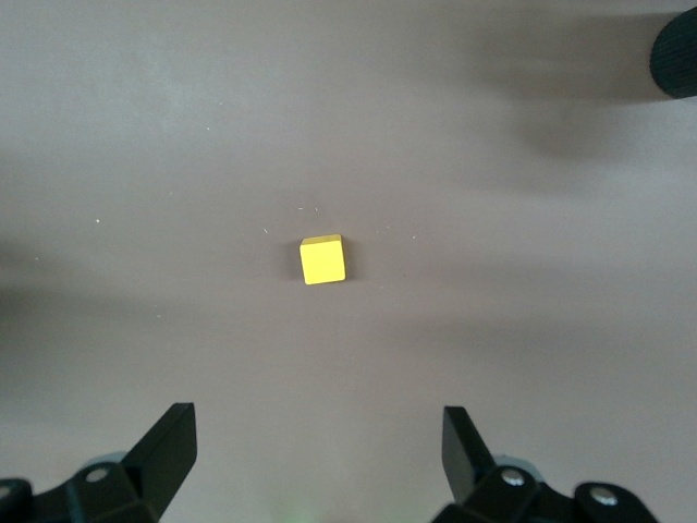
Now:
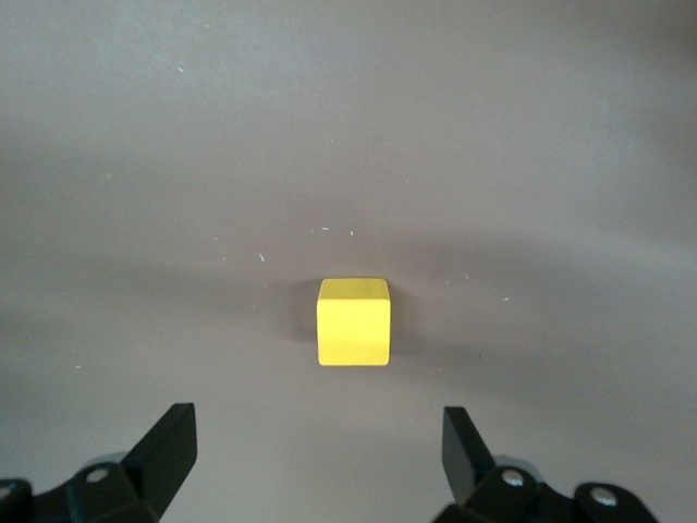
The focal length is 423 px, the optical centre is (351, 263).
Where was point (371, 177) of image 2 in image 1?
[324, 174]
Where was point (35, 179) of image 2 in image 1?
[127, 200]
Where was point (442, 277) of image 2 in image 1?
[374, 229]
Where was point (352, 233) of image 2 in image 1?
[317, 209]
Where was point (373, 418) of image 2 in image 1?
[346, 326]
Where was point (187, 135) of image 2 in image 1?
[215, 164]
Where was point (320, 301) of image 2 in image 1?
[302, 246]
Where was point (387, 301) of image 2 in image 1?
[339, 241]
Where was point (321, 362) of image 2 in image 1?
[307, 283]
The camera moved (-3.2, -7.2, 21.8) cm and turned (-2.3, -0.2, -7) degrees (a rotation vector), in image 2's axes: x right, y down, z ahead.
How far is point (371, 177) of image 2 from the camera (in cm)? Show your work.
In image 1: (324, 174)
Lens distortion: small
Without the rotation = (324, 174) rotated by (2.3, 0.2, 7) degrees = (337, 154)
Shift in x = 337 − 371 = -34 px
Pixels from centre = 337 − 351 = -14 px
Depth = (focal length × move right − pixels from centre × move ahead) ÷ shift = (423 × (-3.2) − (-14) × 21.8) ÷ (-34) = (-1353.6 − (-305.2)) ÷ (-34) = -1048.4 ÷ (-34) = 30.8 cm
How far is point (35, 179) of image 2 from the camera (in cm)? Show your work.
In image 1: (127, 200)
Lens distortion: small
Without the rotation = (127, 200) rotated by (2.3, 0.2, 7) degrees = (138, 156)
Shift in x = 138 − 35 = 103 px
Pixels from centre = 138 − 351 = -213 px
Depth = (focal length × move right − pixels from centre × move ahead) ÷ shift = (423 × (-3.2) − (-213) × 21.8) ÷ 103 = (-1353.6 − (-4643.4)) ÷ 103 = 3289.8 ÷ 103 = 31.9 cm
